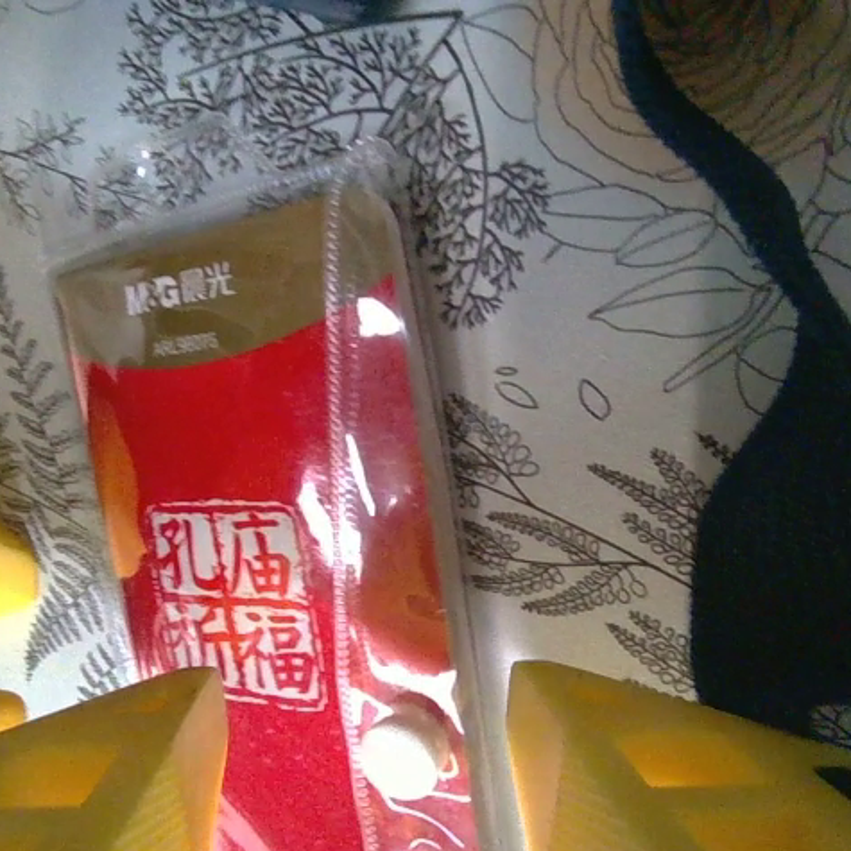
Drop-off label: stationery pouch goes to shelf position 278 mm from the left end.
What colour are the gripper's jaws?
Yellow
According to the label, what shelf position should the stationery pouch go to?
278 mm from the left end
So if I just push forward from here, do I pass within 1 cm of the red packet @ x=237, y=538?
no
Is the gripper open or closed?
The gripper is open, with a wide gap between its jaws.
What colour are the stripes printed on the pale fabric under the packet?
The pale fabric isn't striped; it is printed with dark outlines of plants and leaves.
